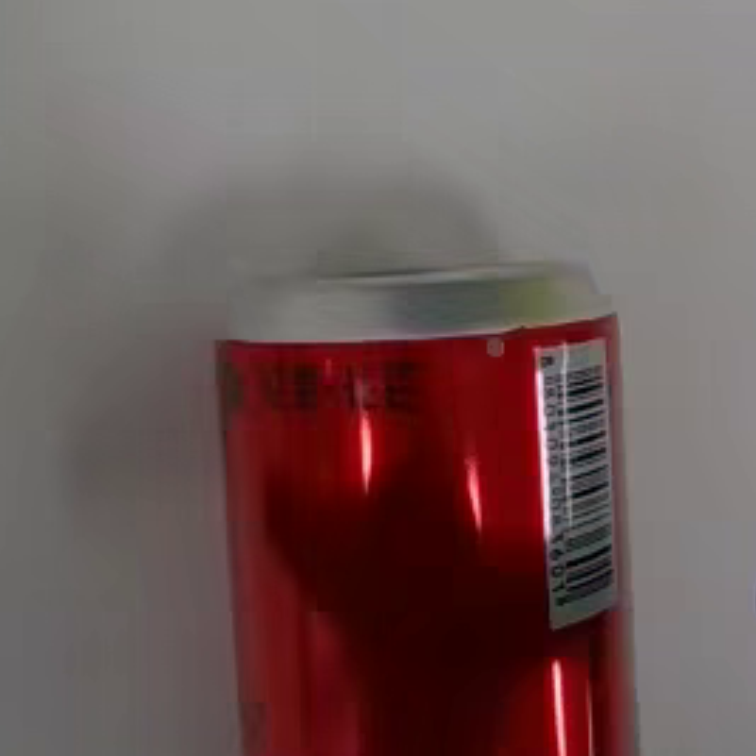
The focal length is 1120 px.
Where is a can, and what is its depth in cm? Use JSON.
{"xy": [434, 703], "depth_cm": 12.6}
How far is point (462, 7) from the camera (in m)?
0.179
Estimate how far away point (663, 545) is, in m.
0.182
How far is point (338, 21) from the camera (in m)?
0.174
